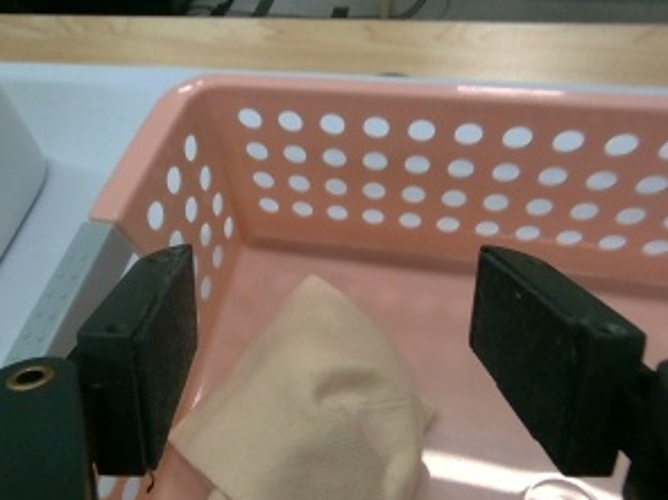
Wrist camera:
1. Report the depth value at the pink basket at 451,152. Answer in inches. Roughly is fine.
7 inches
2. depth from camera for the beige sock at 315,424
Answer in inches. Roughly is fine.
6 inches
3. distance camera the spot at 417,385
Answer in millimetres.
187 millimetres
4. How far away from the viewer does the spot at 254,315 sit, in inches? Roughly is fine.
8 inches
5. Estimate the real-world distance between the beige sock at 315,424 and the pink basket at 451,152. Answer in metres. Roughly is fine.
0.10 metres
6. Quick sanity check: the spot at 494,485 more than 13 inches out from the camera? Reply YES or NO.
NO
